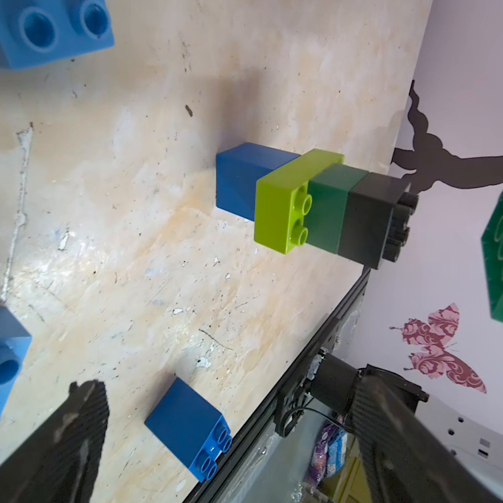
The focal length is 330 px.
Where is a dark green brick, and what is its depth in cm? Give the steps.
Pixel: (329, 186)
Opposite edges: (312, 244), (343, 165)
Apparent size = √((343 − 312)² + (244 − 165)²) = 85 px
Physical size ≈ 4.1 cm
Distance from the camera = focal length × physical size ÷ apparent size = 330 × 4.1 ÷ 85 = 15.9 cm
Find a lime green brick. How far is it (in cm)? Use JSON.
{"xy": [284, 198], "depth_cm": 14.5}
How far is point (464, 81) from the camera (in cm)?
56.5
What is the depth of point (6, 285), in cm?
11.2
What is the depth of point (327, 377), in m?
0.463
